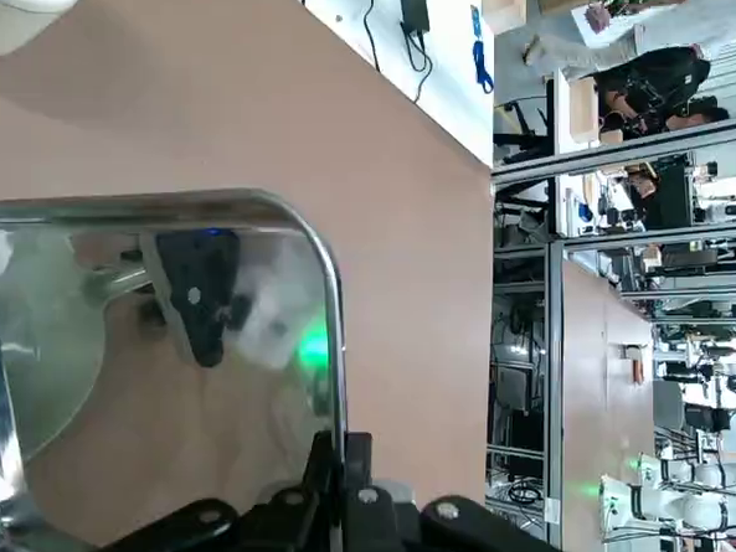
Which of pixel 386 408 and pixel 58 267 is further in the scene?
pixel 386 408

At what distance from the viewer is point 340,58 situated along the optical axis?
2.621 feet

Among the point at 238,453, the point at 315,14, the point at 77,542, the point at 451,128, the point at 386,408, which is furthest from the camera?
the point at 451,128

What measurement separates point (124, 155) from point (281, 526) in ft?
1.65

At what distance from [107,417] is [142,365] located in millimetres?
38

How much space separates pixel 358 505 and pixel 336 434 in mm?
36

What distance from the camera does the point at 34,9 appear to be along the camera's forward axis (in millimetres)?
367

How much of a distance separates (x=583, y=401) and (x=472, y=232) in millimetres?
1180

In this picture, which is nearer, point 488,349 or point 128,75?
point 128,75

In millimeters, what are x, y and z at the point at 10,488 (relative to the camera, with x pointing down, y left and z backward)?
(113, 191, -255)

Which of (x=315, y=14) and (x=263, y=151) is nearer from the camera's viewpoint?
(x=263, y=151)

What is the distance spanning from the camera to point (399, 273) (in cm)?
89.5

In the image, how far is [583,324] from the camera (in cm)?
199.9

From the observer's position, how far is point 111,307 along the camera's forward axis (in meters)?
0.20

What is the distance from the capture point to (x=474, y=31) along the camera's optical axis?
1233 mm

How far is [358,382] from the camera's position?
77.8cm

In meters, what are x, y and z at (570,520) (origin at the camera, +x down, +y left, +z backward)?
(0.879, -0.727, -1.692)

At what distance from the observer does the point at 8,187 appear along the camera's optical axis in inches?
16.49

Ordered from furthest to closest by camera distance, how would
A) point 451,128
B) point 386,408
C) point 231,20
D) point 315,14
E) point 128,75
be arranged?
point 451,128 → point 386,408 → point 315,14 → point 231,20 → point 128,75

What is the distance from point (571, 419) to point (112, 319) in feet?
6.16

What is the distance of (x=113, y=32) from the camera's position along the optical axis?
0.50m

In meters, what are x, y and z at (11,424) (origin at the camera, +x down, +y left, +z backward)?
(0.075, 0.178, -0.239)

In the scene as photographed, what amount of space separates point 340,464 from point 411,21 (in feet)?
3.38
